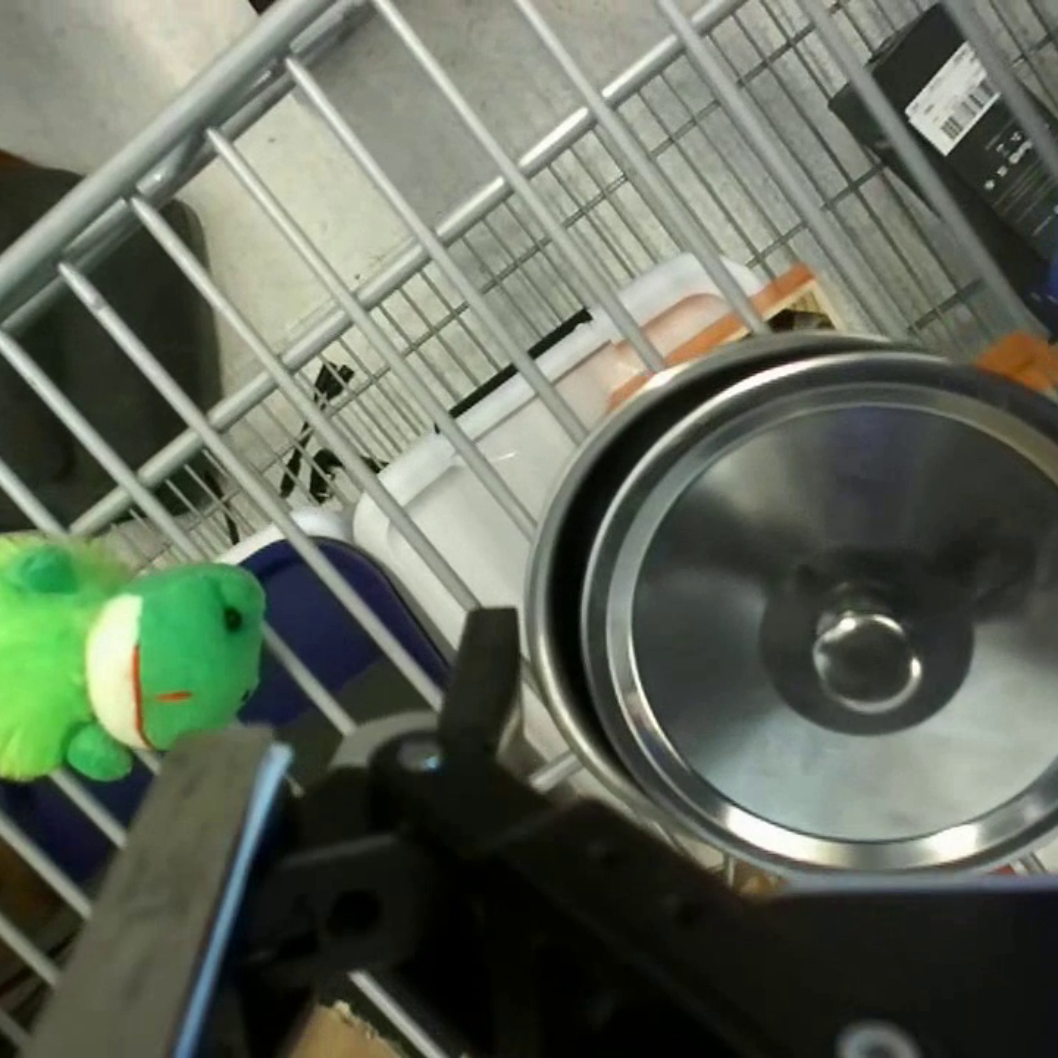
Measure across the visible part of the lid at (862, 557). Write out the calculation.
True span ≈ 9.8 cm
Edge pixels: (752, 859), (935, 358)
Span in pixels = √((935 - 752)² + (859 - 358)²) = 533 px
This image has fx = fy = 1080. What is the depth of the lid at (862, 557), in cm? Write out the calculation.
Depth = focal length · true span / span in pixels = 1080 · 9.8 / 533 = 19.9 cm
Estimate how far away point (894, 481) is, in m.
0.181
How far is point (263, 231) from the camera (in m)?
0.904
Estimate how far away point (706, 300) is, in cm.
60.3
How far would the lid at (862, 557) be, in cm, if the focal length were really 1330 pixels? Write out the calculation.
Depth = focal length · true span / span in pixels = 1330 · 9.8 / 533 = 24.5 cm
